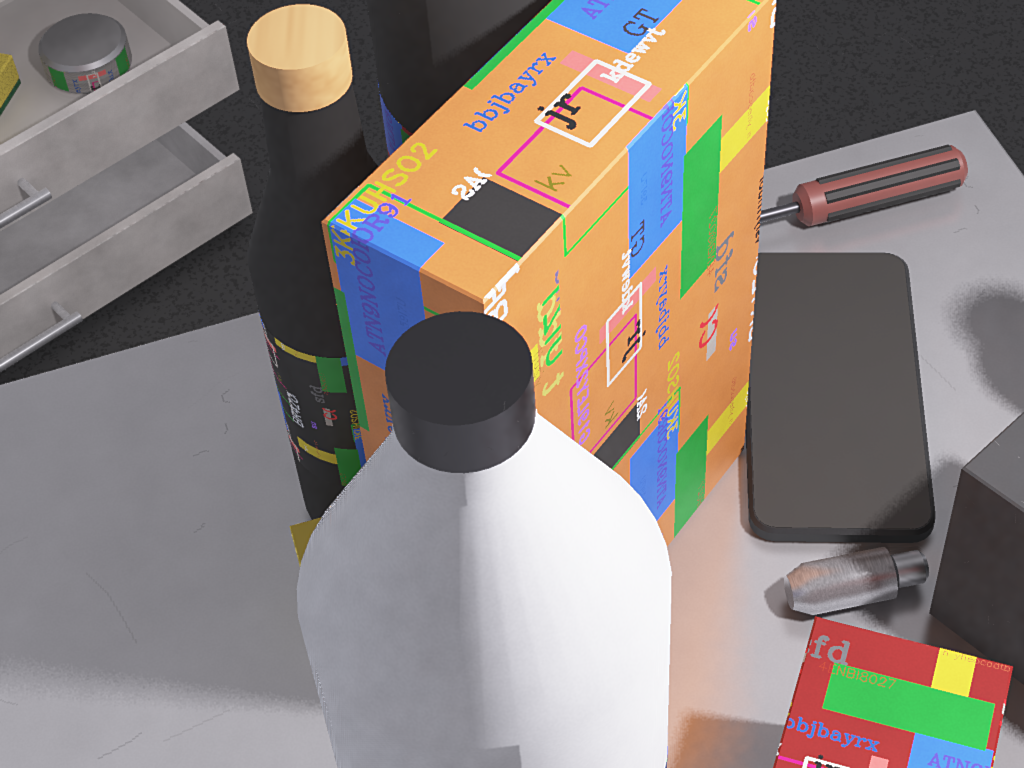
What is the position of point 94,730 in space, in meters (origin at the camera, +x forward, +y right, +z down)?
(0.686, -0.152, 0.126)

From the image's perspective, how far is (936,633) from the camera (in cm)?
69.3

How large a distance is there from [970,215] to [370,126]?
1.308 metres

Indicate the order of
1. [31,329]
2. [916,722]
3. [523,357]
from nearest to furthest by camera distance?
[523,357]
[916,722]
[31,329]

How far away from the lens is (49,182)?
1.710 m

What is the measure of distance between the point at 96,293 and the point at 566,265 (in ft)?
4.652

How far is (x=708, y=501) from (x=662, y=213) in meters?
0.193

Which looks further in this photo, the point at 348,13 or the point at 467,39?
the point at 348,13

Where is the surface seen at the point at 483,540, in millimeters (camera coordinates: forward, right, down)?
(394, -6, 33)

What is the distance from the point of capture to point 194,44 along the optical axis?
1.734m

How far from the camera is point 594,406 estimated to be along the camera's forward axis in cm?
59.6

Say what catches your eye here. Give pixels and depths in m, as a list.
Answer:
- plug (853, 579): 0.688 m
- phone (836, 402): 0.753 m

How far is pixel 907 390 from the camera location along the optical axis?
0.755 m

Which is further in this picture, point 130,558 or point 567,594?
point 130,558

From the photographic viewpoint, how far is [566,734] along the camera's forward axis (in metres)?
0.417

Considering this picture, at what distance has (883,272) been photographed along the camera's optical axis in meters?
0.795

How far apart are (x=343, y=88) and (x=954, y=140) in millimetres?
376

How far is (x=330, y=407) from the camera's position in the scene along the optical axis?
26.11 inches
